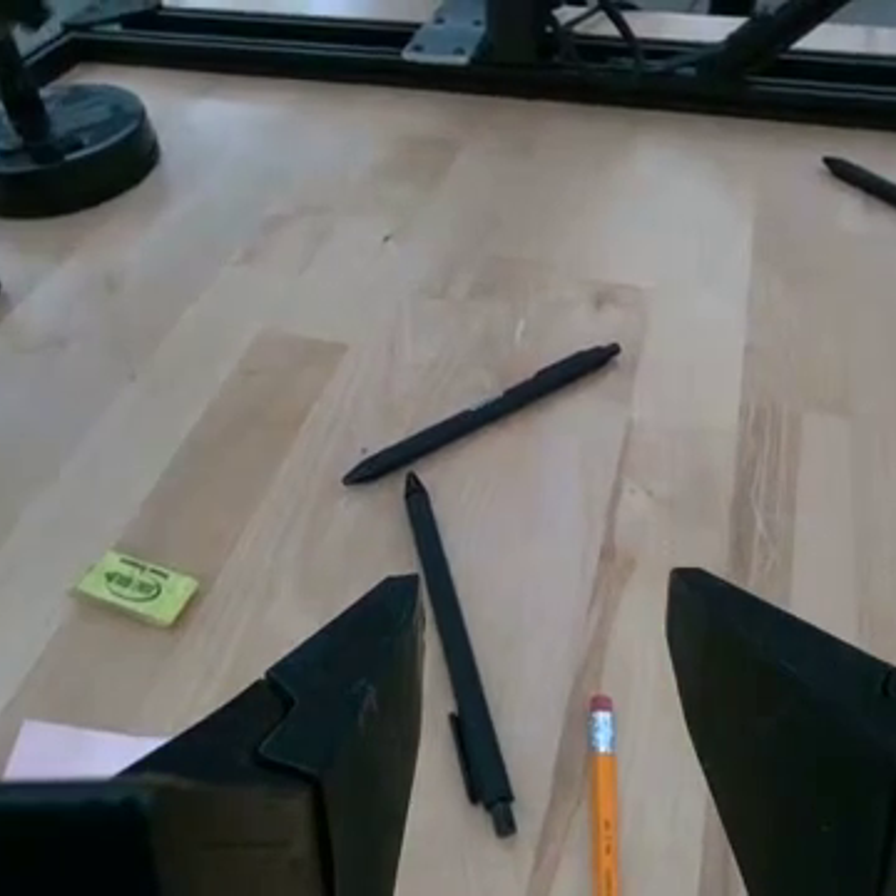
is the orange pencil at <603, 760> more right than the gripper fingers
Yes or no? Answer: yes
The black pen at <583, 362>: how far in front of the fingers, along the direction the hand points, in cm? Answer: 26.8
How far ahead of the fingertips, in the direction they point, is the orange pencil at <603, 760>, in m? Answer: 0.106
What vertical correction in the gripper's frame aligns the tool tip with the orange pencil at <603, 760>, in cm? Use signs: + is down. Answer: 11.8
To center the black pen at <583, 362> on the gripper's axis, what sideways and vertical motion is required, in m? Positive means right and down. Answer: 0.044, 0.031
